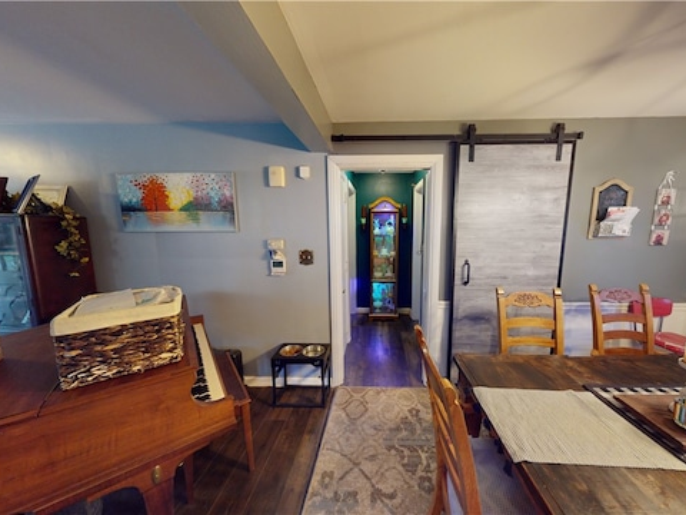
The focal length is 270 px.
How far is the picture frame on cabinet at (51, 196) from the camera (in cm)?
216.4
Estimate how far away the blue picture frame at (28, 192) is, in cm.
190.6
